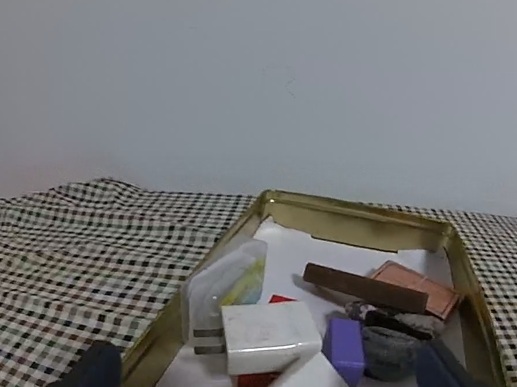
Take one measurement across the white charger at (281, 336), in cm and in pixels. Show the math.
Real size ≈ 4.6 cm
Edges: (224, 341), (319, 333)
Apparent size = sqrt((319 - 224)^2 + (341 - 333)^2) = 95 px
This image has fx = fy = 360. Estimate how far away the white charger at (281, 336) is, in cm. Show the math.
Depth = focal length * real size / apparent size = 360 * 4.6 / 95 = 17.4 cm
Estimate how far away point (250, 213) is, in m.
0.320
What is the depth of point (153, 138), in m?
0.464
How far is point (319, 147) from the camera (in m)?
0.460
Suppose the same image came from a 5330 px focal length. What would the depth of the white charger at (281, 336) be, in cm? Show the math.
Depth = focal length * real size / apparent size = 5330 * 4.6 / 95 = 258.1 cm
